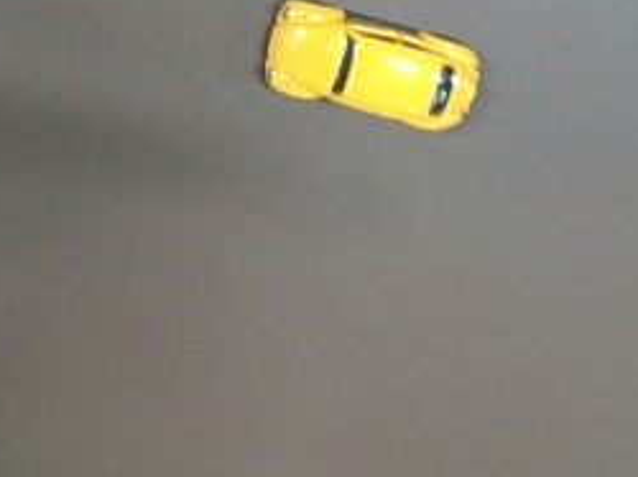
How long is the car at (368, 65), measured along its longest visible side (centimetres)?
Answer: Approx. 10.7 cm.
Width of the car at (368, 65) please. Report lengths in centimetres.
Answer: Approx. 4.4 cm.
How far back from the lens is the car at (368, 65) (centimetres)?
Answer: Approx. 46.5 cm.
